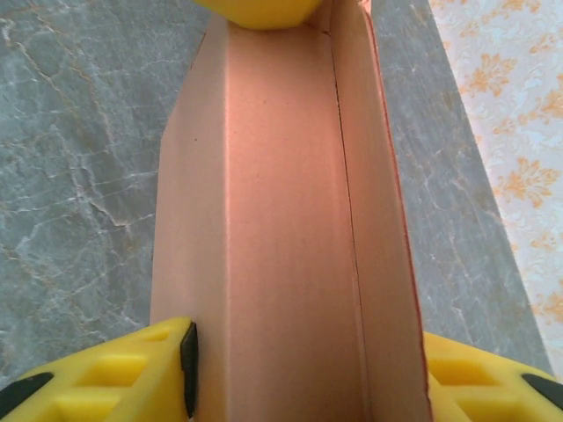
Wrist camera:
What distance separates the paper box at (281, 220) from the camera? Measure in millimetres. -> 78 mm
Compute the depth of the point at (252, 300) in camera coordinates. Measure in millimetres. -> 71 mm
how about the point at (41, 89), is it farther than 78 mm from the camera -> yep
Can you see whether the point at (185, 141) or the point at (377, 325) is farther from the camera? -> the point at (185, 141)
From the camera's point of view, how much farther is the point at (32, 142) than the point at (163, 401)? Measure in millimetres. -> 83 mm
